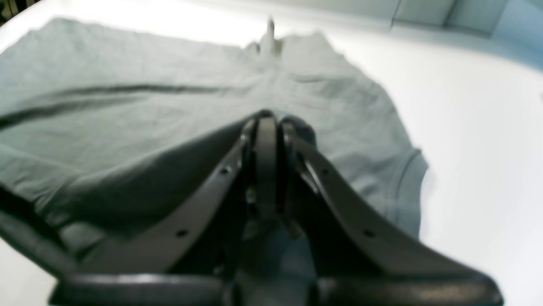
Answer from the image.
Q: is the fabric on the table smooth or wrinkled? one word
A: wrinkled
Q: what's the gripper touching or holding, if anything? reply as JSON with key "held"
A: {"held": "grey cloth"}
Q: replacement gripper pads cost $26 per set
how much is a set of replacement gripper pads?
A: $26 per set
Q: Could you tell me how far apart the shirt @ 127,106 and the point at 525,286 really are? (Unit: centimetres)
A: 42.4
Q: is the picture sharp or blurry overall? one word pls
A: blurry
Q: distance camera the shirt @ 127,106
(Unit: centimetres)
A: 28.6
